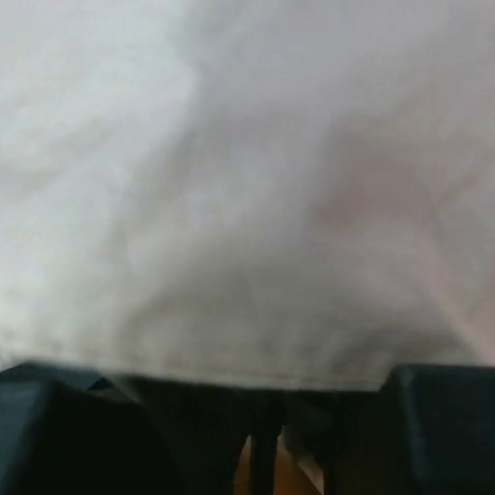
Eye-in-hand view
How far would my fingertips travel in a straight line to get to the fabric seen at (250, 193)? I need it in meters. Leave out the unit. 0.053
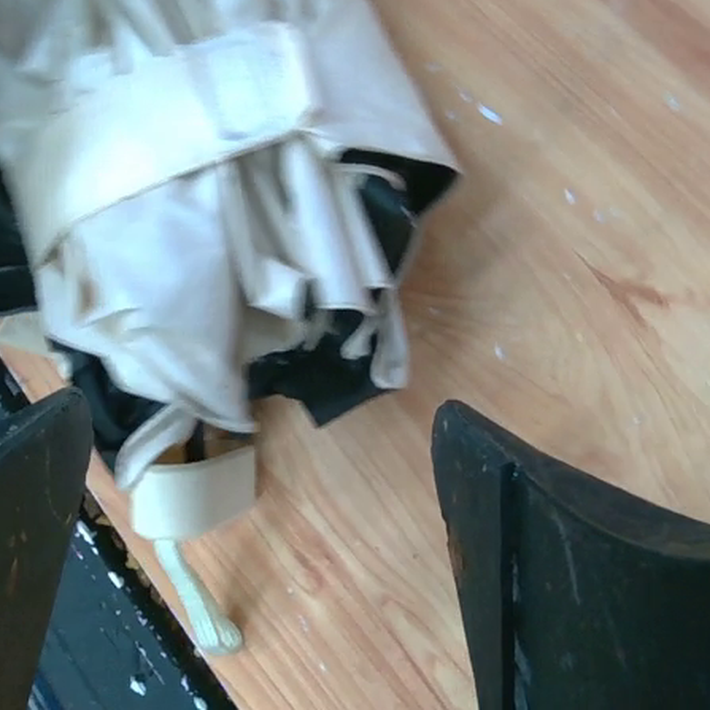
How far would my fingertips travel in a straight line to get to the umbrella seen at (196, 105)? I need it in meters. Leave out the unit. 0.079
